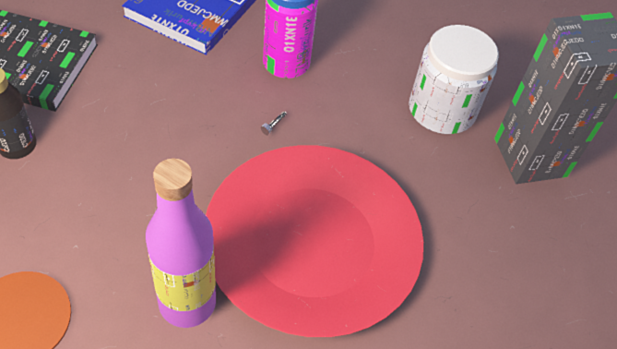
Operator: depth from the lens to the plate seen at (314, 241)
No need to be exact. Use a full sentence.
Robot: From the viewpoint of this photo, the plate seen at (314, 241) is 0.81 m away.
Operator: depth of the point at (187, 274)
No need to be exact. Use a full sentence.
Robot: From the viewpoint of this photo, the point at (187, 274) is 0.65 m away.
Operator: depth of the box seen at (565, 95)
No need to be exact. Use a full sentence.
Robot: From the viewpoint of this photo, the box seen at (565, 95) is 0.75 m away.
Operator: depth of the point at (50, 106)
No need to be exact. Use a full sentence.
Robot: From the viewpoint of this photo, the point at (50, 106) is 0.88 m away.
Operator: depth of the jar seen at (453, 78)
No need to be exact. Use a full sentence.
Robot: From the viewpoint of this photo, the jar seen at (453, 78) is 0.84 m away.
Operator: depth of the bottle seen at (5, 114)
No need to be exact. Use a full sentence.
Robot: From the viewpoint of this photo, the bottle seen at (5, 114) is 0.78 m away.
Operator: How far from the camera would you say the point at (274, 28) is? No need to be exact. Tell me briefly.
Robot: The depth of the point at (274, 28) is 0.88 m.
